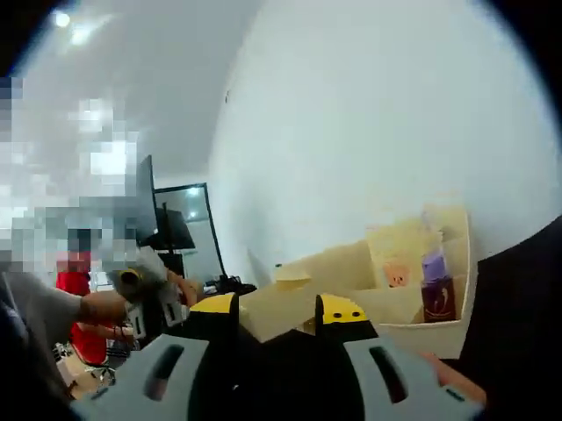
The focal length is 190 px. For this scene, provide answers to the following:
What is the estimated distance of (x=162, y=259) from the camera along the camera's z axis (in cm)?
96.0

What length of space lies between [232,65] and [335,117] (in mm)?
1288

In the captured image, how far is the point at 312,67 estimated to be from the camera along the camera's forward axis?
52.3 centimetres

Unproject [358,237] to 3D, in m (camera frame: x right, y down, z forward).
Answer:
(0.223, 0.078, 0.494)

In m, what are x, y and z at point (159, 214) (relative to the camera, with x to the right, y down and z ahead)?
(-0.863, 0.032, 1.120)

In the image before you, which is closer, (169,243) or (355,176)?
(355,176)

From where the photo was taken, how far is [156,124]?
141.7cm

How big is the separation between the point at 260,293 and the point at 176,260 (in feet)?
3.353

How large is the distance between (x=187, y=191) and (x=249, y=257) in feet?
5.885

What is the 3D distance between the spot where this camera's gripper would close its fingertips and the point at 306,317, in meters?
0.162

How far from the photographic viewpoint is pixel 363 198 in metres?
0.466

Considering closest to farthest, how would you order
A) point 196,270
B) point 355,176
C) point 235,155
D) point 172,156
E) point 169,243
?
point 355,176 → point 169,243 → point 235,155 → point 172,156 → point 196,270

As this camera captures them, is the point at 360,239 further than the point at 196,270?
No

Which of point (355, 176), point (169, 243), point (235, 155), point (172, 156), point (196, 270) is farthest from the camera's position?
point (196, 270)

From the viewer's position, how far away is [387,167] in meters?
0.388

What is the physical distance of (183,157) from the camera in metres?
2.062

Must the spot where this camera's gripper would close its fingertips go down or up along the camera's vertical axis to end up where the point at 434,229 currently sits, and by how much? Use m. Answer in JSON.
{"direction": "up", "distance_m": 0.030}

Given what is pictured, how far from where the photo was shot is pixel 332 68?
1.489 feet

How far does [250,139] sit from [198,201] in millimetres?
1899

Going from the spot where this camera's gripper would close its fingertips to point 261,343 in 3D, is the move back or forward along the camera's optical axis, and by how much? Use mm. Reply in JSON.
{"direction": "forward", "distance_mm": 93}

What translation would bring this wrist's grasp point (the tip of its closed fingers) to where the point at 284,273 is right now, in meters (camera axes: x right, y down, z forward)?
(-0.005, 0.066, 0.213)

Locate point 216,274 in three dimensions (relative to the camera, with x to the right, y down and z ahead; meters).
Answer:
(-0.913, 0.927, 2.420)

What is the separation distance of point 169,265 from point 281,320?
42.47 inches

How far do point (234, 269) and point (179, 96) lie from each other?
1845 millimetres

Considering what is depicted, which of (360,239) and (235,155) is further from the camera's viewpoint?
(235,155)

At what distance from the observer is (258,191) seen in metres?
1.044

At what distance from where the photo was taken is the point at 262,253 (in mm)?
1144
